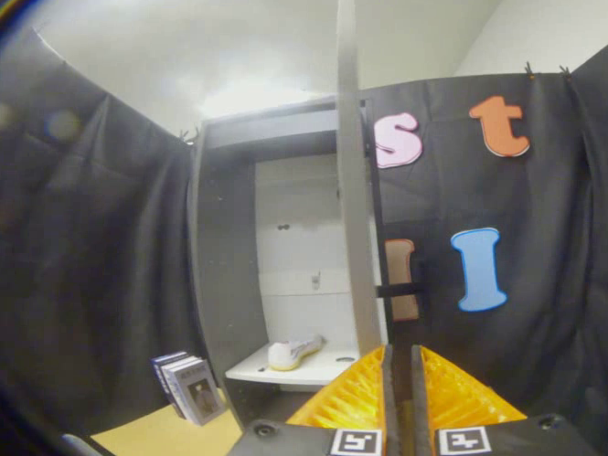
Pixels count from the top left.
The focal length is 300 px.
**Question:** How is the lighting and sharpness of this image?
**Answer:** The image is a little soft, with a bright glare near the ceiling and dark curtains around the sides.

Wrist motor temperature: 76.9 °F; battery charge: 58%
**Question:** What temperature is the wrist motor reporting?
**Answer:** The wrist motor is reporting 76.9 °F.

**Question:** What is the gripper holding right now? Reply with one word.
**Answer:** Nothing

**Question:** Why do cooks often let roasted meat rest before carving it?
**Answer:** Resting helps the meat hold on to more of its juices when it is cut.

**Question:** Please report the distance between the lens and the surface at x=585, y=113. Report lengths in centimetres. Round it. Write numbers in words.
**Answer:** Fifty-six centimetres

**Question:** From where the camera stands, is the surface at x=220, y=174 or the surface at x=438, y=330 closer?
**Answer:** The surface at x=220, y=174

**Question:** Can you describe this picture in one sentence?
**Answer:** A gripper with orange fingers faces an open cabinet with a yellow and white object inside, surrounded by black curtains with colourful letters on them and some books at the lower left.

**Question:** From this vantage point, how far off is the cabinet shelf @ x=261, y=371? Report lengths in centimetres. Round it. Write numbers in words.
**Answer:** Fifty-six centimetres

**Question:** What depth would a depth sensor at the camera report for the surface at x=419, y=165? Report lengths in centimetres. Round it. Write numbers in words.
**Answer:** Ninety-five centimetres

